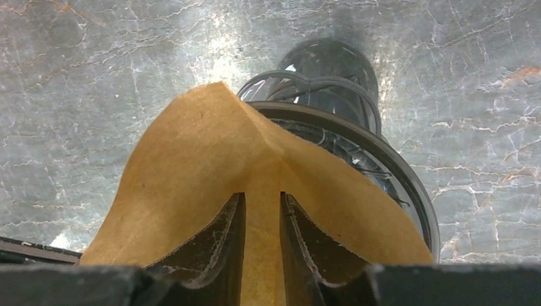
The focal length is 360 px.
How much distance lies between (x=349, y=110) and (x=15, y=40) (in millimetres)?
328

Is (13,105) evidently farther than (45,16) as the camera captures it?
Yes

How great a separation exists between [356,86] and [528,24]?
0.414 ft

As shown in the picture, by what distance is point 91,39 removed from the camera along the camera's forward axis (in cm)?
32.8

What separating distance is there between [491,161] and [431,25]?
4.98 inches

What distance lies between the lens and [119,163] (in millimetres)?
381

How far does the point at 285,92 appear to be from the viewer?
0.985 ft

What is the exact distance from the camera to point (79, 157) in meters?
0.389

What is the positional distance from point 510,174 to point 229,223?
292mm

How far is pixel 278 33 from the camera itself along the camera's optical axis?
0.962 feet

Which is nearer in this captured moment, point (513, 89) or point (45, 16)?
point (513, 89)

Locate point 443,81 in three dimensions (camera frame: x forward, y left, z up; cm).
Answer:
(28.3, -13.7, 5.7)

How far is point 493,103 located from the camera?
0.925 feet

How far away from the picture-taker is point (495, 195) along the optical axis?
12.31 inches

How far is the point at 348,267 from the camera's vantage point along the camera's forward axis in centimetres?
7.4

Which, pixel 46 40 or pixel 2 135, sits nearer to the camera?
pixel 46 40

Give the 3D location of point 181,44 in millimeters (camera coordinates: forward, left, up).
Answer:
(313, 78, 95)
